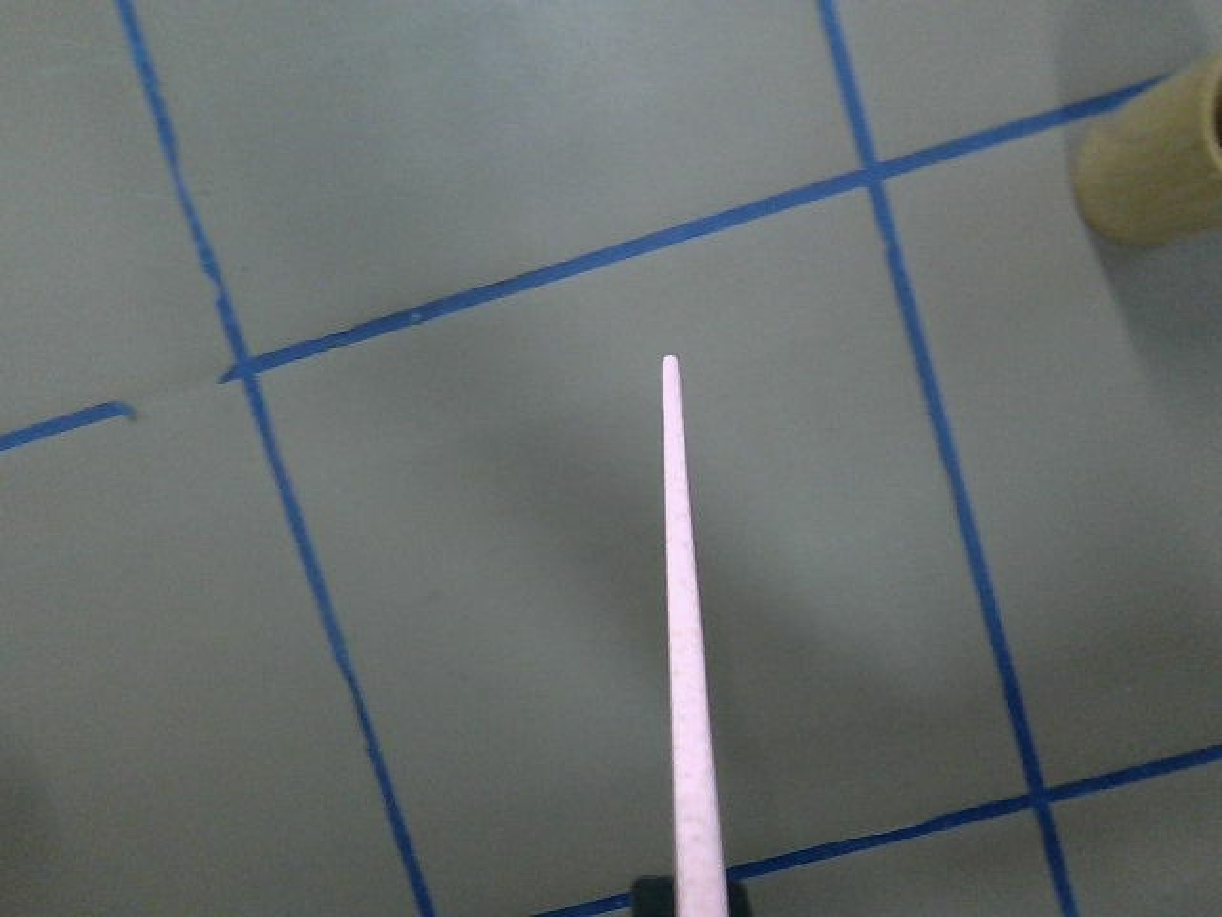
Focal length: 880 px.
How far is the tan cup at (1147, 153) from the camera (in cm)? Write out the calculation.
Real span ≈ 8.1 cm
Edge pixels: (1147, 92), (1147, 243)
Apparent span = 243 - 92 = 151 px
Depth = focal length · real span / apparent span = 880 · 8.1 / 151 = 47.2 cm
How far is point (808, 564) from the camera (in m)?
0.550
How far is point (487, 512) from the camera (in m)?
0.554
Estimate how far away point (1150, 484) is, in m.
0.536
